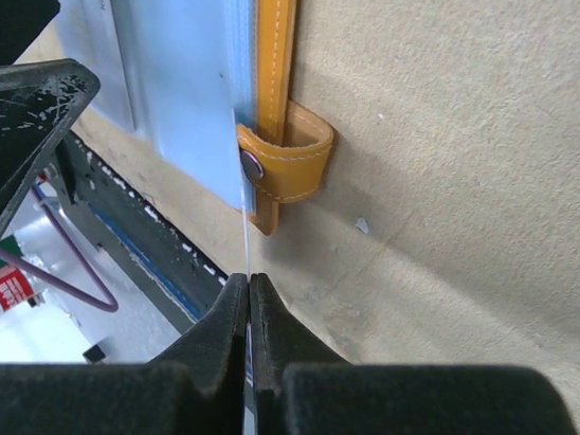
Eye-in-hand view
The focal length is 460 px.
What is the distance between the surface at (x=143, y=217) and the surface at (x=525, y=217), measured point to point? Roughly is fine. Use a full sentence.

In the real scene, the surface at (x=143, y=217) and the surface at (x=525, y=217) are separated by 238 millimeters, point to point.

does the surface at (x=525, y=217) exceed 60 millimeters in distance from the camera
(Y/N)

Y

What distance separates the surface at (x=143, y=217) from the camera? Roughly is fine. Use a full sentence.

Along the camera's viewing axis, the surface at (x=143, y=217) is 296 millimeters out.

